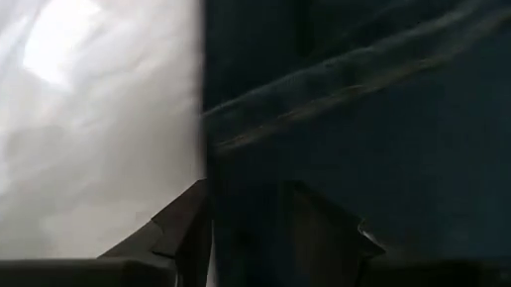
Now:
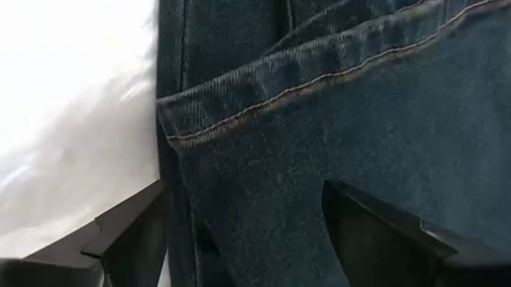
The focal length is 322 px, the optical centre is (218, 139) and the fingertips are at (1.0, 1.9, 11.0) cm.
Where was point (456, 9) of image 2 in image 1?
[484, 17]
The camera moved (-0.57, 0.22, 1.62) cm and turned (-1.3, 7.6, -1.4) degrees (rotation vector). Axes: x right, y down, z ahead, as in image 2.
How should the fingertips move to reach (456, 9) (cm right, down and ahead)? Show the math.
Match in image 1: (484, 17)
Lens distortion: small
Without the rotation = (484, 17) rotated by (1.3, -7.6, 1.4) degrees = (423, 26)
Parallax in x = 423 - 456 = -33 px
Pixels from centre = 423 - 218 = 205 px
Depth = (focal length * move right - pixels from centre * move ahead) / parallax = (322 * (-0.57) - 205 * 1.62) / (-33) = (-183.54 - 332.1) / (-33) = -515.64 / (-33) = 15.6 cm
Right of the camera ≈ 11.7 cm
Down from the camera ≈ -6.4 cm
Offset = (right, down, depth) - fingertips = (11.7, -6.4, 15.6) - (1.0, 1.9, 11.0) = (10.7, -8.3, 4.6) cm
Is that point where the fingertips would close? no
